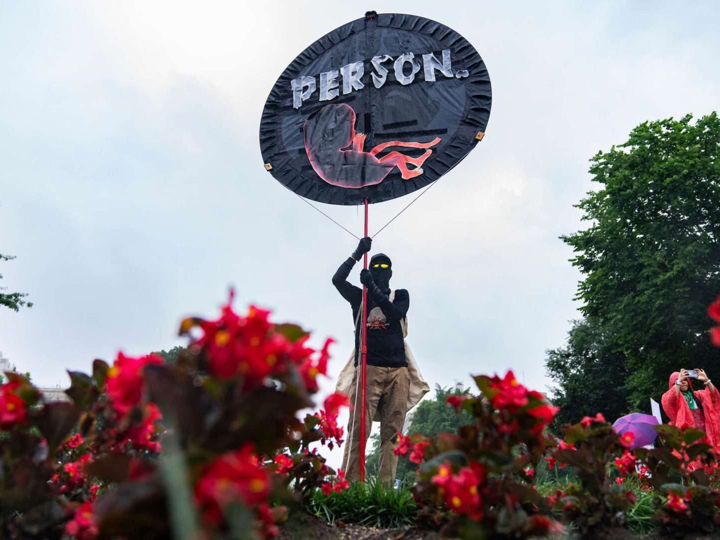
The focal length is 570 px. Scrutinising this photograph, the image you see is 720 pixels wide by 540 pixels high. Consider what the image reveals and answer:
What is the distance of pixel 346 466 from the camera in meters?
4.64

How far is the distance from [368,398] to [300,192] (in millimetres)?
2078

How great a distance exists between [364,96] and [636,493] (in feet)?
14.1

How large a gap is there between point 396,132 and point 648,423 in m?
5.17

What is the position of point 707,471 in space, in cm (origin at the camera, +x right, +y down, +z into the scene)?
(185, 107, 298)

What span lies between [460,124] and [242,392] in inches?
178

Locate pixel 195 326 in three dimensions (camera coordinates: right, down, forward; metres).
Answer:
(-0.38, 0.13, 1.33)

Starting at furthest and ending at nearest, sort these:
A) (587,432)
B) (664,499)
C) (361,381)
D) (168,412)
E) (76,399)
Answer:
(361,381) > (664,499) > (587,432) > (76,399) > (168,412)

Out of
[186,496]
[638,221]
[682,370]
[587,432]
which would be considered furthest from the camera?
[638,221]

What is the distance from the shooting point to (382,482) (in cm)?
352

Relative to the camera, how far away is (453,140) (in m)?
5.24

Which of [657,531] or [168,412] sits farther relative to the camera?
[657,531]

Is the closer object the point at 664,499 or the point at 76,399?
the point at 76,399

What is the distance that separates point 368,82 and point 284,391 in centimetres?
518

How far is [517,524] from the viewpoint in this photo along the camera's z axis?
5.73 ft

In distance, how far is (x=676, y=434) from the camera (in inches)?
100

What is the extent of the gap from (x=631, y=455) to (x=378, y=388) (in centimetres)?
236

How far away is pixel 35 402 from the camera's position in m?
1.73

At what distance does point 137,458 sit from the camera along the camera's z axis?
2.24 m

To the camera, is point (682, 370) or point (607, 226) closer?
point (682, 370)

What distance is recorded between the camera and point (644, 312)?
558 inches

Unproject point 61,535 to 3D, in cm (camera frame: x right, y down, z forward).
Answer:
(-90, 80, 174)

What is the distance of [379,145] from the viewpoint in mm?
5540
